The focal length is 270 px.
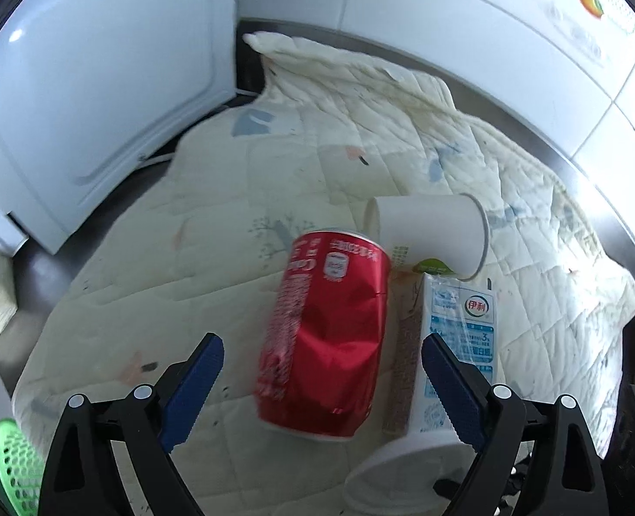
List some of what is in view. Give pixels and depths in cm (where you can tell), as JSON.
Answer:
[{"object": "cream quilted cloth", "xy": [169, 260], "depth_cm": 18.8}, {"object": "white tiled wall", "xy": [516, 39]}, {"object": "dented red cola can", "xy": [325, 343], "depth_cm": 11.8}, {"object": "white appliance", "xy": [82, 104]}, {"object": "white paper cup", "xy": [429, 230], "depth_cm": 17.1}, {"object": "blue-and-white milk carton", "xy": [459, 356]}]

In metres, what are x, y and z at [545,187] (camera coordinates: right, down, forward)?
(0.267, -0.085, 0.220)

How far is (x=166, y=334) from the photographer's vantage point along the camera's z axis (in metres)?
0.161

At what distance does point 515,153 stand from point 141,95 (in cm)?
37.3

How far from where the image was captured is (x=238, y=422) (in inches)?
5.58

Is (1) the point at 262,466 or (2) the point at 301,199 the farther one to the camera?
(2) the point at 301,199

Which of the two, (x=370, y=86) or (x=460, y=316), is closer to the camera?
(x=460, y=316)

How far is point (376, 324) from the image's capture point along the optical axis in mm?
129

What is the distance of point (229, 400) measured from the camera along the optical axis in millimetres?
148

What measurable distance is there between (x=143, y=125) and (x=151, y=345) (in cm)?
20.5

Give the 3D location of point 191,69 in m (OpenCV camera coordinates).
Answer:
(-0.134, -0.199, 0.206)

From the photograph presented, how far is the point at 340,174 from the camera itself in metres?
0.255

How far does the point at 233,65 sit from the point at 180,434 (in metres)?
0.357

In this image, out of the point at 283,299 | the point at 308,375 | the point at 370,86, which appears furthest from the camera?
the point at 370,86

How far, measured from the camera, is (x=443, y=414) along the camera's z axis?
0.398 feet

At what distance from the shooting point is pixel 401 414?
133mm

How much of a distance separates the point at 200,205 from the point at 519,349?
323 millimetres

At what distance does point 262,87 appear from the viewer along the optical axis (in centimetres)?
32.3
